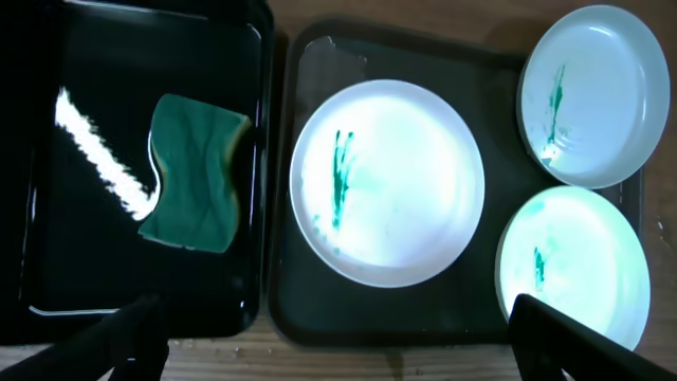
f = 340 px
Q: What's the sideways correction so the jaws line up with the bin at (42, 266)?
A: 8.9 inches left
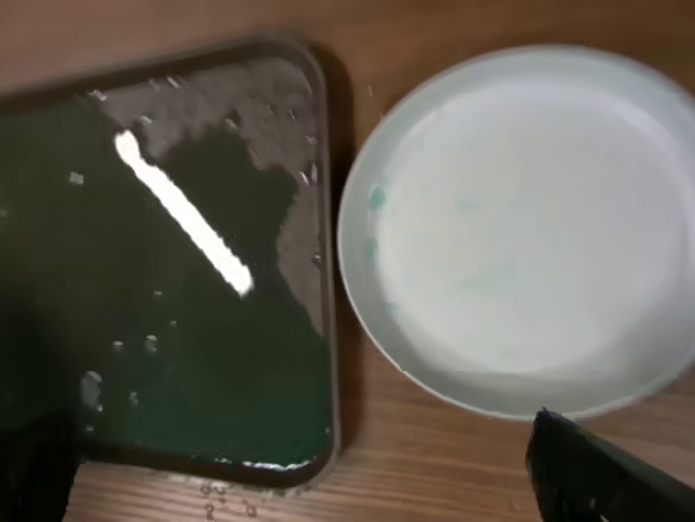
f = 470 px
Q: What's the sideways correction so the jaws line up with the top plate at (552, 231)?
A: 5.3 inches right
